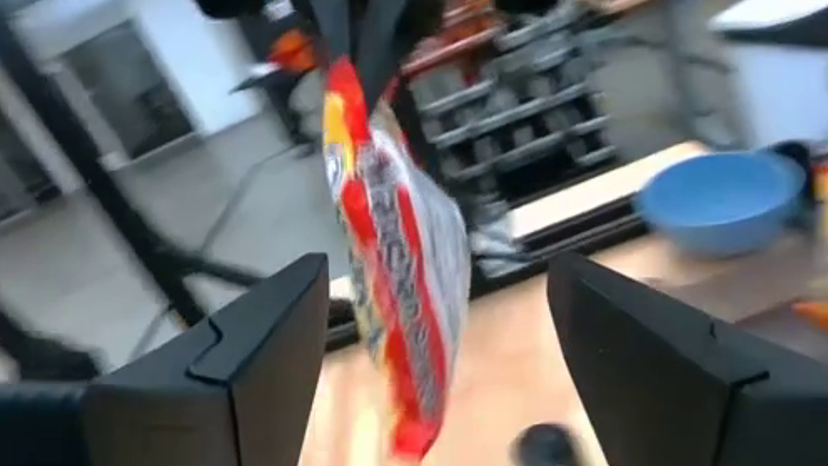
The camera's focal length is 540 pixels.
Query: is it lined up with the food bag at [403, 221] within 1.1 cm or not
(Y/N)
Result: N.
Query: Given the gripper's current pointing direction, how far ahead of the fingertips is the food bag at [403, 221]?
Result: 7.0 cm.
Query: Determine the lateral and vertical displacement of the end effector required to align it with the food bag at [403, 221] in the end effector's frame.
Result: Left: 0.4 cm; down: 2.1 cm.
